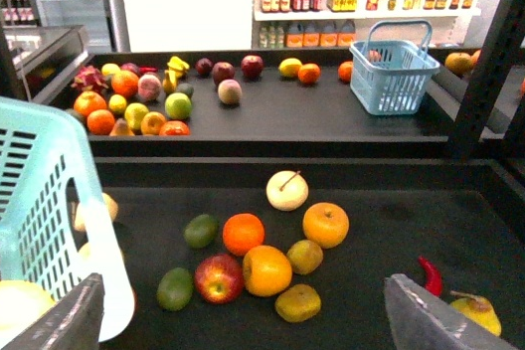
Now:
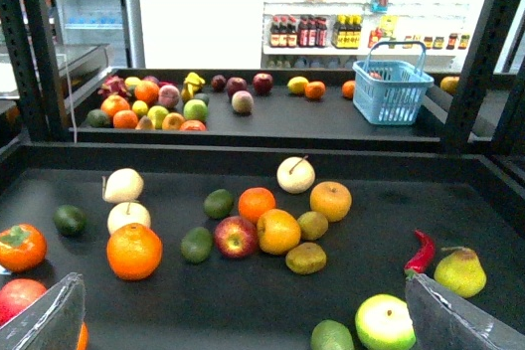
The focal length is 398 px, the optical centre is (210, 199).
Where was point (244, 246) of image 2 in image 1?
[228, 292]
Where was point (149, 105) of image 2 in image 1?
[127, 100]
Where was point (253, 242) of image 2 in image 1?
[238, 287]
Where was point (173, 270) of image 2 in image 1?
[150, 320]
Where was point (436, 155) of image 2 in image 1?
[442, 161]
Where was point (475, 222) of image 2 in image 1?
[486, 243]
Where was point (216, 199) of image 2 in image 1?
[198, 227]
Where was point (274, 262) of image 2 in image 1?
[263, 307]
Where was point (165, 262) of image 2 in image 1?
[141, 309]
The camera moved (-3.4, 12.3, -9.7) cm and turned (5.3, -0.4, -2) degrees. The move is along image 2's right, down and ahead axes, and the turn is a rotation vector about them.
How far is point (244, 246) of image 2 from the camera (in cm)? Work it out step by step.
In image 1: (228, 292)
Lens distortion: small
With the camera's turn undone = (228, 292) rotated by (-5.3, 0.4, 2) degrees = (227, 332)
Disparity in y = 332 − 246 = 86 px
Pixels from centre = 332 − 199 = 133 px
Depth = (focal length × move down − pixels from centre × move ahead) ÷ disparity = (398 × 12.3 − 133 × (-9.7)) ÷ 86 = (4895.4 − (-1290.1)) ÷ 86 = 6185.5 ÷ 86 = 71.9 cm
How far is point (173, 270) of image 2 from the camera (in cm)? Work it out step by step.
In image 1: (150, 320)
Lens distortion: small
With the camera's turn undone = (150, 320) rotated by (-5.3, 0.4, 2) degrees = (146, 359)
Disparity in y = 359 − 270 = 89 px
Pixels from centre = 359 − 199 = 160 px
Depth = (focal length × move down − pixels from centre × move ahead) ÷ disparity = (398 × 12.3 − 160 × (-9.7)) ÷ 89 = (4895.4 − (-1552)) ÷ 89 = 6447.4 ÷ 89 = 72.4 cm
